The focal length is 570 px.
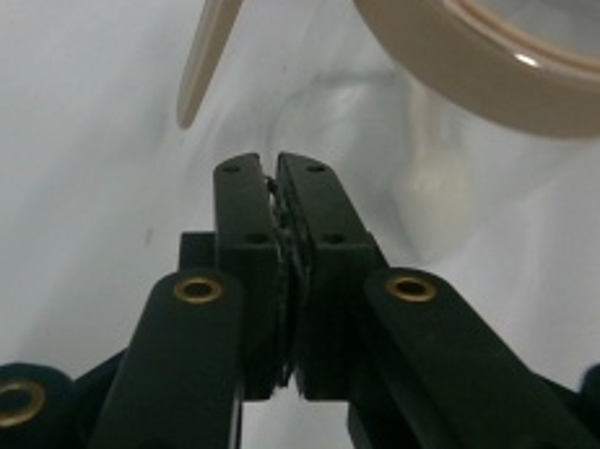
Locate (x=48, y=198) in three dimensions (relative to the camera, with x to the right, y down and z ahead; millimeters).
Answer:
(-76, -8, 163)

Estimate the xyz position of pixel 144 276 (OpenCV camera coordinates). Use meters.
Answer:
(-0.046, 0.015, 0.162)

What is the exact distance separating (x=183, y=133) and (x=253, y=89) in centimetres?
3.4

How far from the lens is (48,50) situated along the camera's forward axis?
18.6cm

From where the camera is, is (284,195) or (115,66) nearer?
(284,195)

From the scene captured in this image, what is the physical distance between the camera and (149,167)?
0.584 feet

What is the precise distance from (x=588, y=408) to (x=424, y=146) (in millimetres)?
165

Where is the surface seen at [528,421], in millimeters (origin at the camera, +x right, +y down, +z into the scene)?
(21, 18, 55)

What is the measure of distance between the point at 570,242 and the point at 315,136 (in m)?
0.101

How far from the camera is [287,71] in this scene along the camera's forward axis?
0.707 ft

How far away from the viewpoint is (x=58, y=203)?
0.163m

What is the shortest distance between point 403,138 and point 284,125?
0.153 feet

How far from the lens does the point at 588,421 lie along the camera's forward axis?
0.061m

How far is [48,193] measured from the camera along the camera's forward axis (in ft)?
0.535

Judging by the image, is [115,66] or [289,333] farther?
[115,66]

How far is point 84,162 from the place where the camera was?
0.172 metres

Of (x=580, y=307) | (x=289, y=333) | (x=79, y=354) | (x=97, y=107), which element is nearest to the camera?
(x=289, y=333)

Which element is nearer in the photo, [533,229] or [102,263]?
[102,263]

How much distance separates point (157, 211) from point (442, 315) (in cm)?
12.0

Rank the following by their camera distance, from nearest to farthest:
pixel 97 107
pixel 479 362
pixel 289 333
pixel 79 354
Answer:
1. pixel 479 362
2. pixel 289 333
3. pixel 79 354
4. pixel 97 107

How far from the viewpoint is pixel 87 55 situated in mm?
190

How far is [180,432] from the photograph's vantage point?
51mm

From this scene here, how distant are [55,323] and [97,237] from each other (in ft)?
0.092
